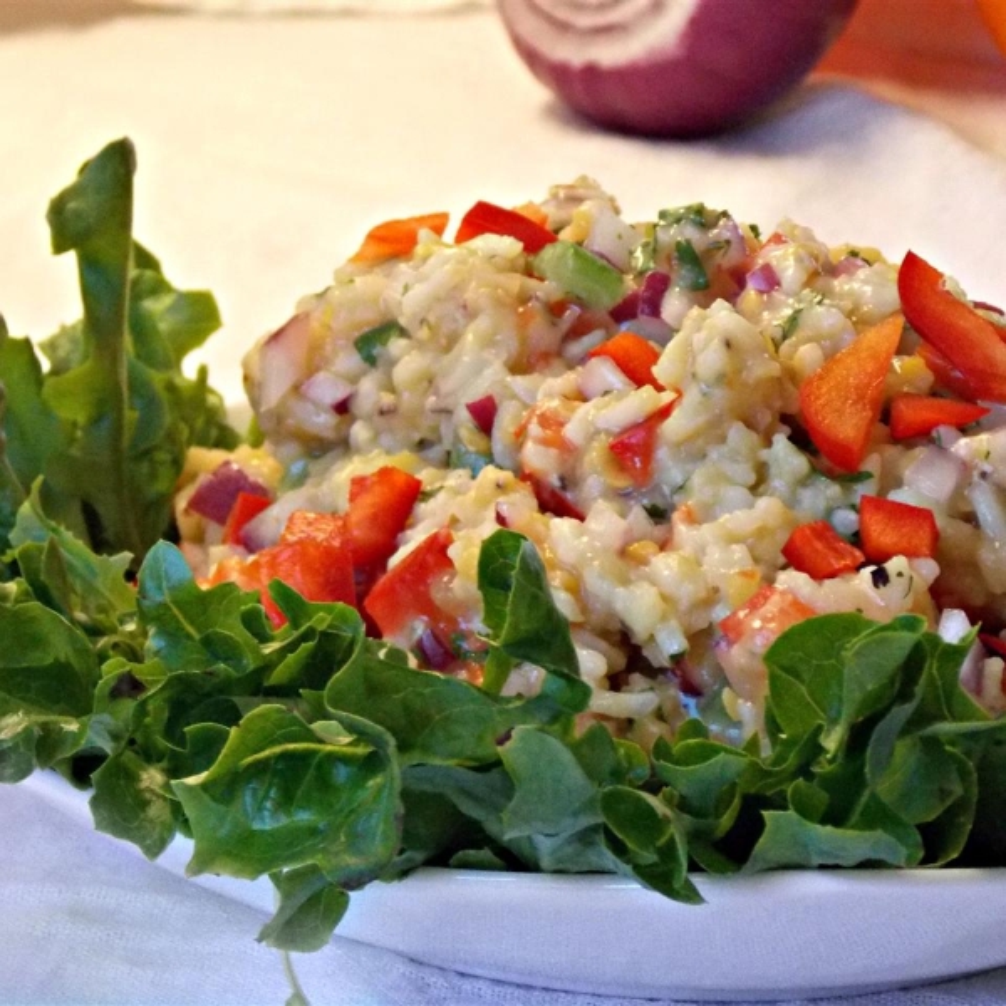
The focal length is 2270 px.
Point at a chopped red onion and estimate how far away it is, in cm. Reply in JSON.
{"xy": [284, 359], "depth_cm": 35.0}
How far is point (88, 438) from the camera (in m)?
0.360
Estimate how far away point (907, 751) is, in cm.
26.2
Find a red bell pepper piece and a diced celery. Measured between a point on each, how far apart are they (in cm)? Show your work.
Red bell pepper piece: pixel (849, 394), depth ≈ 30.6 cm
Diced celery: pixel (580, 274), depth ≈ 33.1 cm
Gap in the image plane ≈ 4.0 cm
Depth gap = 33.1 − 30.6 = 2.5 cm
Distance = √(gap in the image plane² + depth gap²) = √(4.0² + 2.5²) = 4.7 cm
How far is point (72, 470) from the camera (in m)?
0.358
